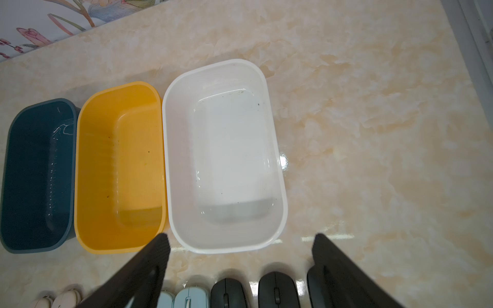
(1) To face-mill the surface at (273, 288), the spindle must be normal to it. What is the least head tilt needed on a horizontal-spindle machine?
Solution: 66°
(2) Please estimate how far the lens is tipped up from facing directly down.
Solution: 12°
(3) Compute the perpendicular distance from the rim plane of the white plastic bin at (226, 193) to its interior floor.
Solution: 0.064 m
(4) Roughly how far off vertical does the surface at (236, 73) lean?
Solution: 6°
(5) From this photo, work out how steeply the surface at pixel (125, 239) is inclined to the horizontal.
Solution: 83°
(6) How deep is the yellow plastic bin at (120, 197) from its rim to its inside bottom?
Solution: 0.063 m
